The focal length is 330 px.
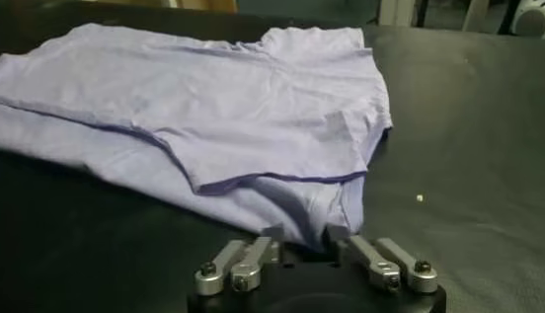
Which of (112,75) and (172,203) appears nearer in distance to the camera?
(172,203)

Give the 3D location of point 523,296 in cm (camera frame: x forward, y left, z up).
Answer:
(20.0, -16.3, -9.1)

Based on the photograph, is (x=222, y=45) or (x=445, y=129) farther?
(x=222, y=45)

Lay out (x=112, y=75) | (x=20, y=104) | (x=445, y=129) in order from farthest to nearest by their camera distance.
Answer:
(x=112, y=75) > (x=20, y=104) > (x=445, y=129)

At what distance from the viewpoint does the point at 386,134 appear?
0.330 meters

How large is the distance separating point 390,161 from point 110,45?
466mm

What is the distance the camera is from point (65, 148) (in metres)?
0.320

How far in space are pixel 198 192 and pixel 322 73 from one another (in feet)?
0.785

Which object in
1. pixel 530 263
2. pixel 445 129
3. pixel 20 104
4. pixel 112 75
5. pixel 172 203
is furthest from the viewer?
pixel 112 75

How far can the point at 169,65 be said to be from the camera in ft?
1.512

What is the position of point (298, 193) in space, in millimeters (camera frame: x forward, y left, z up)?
(259, -21, -29)

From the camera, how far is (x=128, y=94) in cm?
40.7

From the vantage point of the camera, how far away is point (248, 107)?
0.370 m

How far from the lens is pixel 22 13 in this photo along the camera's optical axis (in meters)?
0.693

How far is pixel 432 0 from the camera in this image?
2920 millimetres

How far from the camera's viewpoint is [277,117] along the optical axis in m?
0.347

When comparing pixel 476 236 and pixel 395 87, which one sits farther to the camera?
pixel 395 87

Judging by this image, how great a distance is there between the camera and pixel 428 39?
48.5cm

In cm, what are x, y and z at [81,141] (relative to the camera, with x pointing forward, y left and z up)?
(32.8, 18.8, 1.5)

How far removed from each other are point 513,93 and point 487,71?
0.053 meters

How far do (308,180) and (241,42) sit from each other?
0.328 meters

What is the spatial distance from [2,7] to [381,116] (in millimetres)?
852

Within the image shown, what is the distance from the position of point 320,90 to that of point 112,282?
0.286 metres
